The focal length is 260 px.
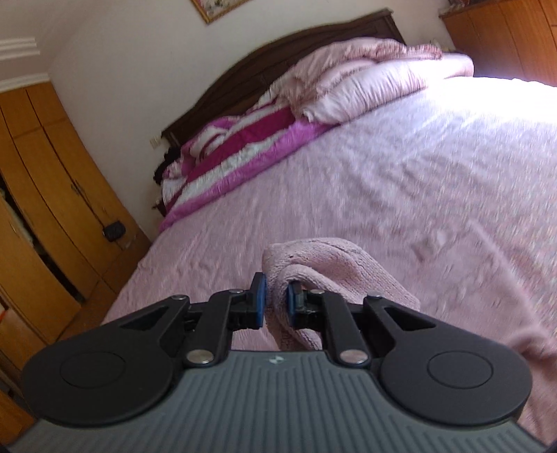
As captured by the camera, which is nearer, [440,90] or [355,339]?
[355,339]

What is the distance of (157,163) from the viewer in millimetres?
2203

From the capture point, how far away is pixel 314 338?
0.385 feet

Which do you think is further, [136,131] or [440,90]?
[136,131]

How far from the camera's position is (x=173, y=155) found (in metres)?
2.01

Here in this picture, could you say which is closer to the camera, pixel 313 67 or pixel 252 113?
pixel 313 67

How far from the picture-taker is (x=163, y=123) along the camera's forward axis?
6.632 feet

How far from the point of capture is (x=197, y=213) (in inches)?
47.67

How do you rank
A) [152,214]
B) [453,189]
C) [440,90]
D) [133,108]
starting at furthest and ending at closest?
[152,214] → [133,108] → [440,90] → [453,189]

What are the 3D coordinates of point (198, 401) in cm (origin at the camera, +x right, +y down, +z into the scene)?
(-1.6, 3.7, 4.1)

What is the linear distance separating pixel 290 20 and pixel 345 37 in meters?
0.44

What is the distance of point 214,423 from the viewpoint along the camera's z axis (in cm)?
3.6

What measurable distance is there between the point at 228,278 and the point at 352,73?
1051 mm

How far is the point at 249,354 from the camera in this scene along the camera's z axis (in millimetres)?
58

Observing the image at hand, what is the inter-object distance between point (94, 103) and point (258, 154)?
2079 mm

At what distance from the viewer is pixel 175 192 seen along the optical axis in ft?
6.05

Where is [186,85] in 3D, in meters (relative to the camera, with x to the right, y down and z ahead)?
(-0.759, -1.094, 1.859)

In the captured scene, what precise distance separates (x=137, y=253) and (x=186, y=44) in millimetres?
2006

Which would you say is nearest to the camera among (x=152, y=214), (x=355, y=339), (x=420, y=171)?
(x=355, y=339)

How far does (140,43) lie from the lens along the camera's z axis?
1655 millimetres

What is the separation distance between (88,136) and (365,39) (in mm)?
2644

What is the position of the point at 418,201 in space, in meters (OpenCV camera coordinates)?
(0.225, -0.026, 0.371)

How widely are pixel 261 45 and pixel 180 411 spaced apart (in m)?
2.14
